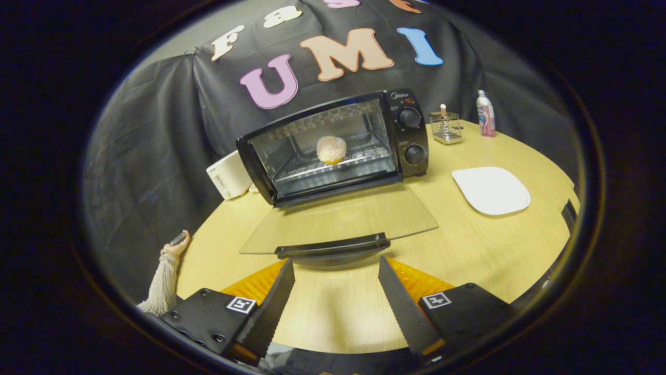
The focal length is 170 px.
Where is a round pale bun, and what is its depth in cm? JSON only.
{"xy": [331, 149], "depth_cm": 31.1}
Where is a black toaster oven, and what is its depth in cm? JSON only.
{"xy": [411, 135], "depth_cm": 25.8}
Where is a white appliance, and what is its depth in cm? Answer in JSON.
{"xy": [229, 174], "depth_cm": 51.6}
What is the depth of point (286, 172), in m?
0.383
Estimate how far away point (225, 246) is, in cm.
33.1
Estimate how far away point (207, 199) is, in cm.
75.6
